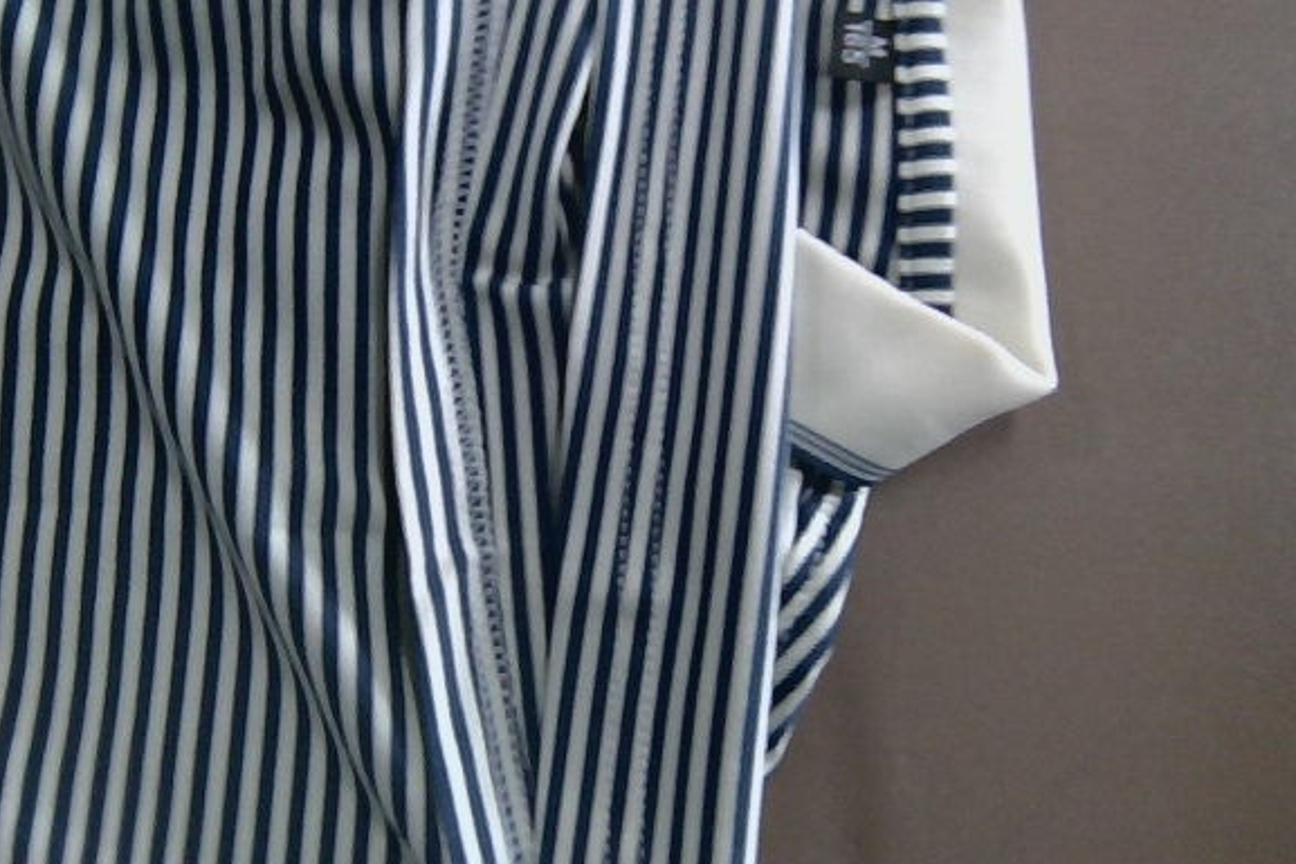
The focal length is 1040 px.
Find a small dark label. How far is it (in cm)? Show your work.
Location: (863, 37)
Endpoints: (860, 77), (868, 15)
Size in pixels = √((868 − 860)² + (77 − 15)²) = 63 px
Actual size ≈ 1.3 cm
Distance = focal length × actual size ÷ size in pixels = 1040 × 1.3 ÷ 63 = 21.5 cm
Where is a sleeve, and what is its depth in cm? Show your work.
Location: (919, 283)
Endpoints: (793, 327), (1049, 338)
Size in pixels = √((1049 − 793)² + (338 − 327)²) = 256 px
Actual size ≈ 5.2 cm
Distance = focal length × actual size ÷ size in pixels = 1040 × 5.2 ÷ 256 = 21.1 cm
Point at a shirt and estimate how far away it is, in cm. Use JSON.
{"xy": [414, 313], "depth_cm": 19.8}
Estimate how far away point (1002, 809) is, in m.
0.209
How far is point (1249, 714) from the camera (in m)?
0.213
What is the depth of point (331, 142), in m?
0.215
